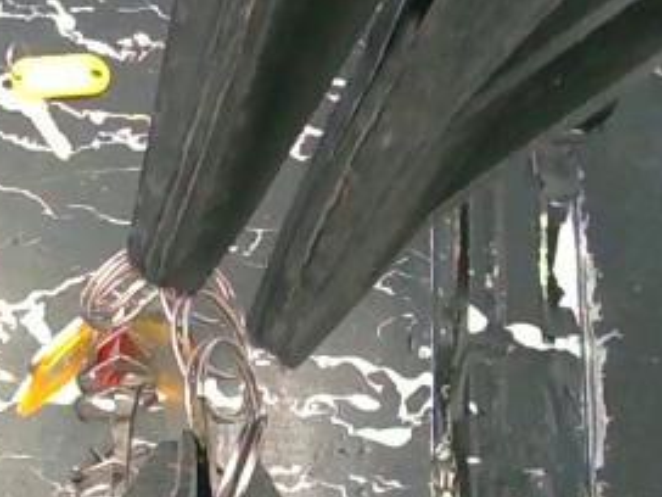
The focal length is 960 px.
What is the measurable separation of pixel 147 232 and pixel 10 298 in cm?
31.9

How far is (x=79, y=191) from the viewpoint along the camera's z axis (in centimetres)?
44.9

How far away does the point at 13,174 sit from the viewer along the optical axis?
1.447 ft

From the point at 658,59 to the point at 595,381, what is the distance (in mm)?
375

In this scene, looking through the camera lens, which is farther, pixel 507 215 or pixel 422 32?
pixel 507 215

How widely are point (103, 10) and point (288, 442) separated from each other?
24.1 centimetres

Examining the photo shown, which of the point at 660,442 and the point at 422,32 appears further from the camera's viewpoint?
the point at 660,442

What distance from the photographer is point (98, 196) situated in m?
0.451

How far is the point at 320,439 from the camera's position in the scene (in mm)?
435

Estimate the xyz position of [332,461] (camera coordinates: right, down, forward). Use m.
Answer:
(0.000, 0.097, 0.432)

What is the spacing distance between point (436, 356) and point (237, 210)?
0.364m

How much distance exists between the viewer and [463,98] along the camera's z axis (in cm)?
10.4

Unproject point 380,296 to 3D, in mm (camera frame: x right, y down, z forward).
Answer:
(24, 24, 477)

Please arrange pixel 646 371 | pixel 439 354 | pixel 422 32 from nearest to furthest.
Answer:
1. pixel 422 32
2. pixel 439 354
3. pixel 646 371

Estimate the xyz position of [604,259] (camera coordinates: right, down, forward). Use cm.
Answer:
(14.4, 0.7, 52.8)

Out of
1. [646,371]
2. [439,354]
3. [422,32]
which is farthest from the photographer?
[646,371]

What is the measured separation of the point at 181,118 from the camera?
0.372 feet

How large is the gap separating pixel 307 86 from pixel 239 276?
33.9cm

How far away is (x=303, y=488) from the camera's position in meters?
0.422

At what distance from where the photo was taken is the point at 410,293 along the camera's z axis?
0.483m

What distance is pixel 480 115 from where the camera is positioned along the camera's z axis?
11.5cm

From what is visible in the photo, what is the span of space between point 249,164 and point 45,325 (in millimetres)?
323
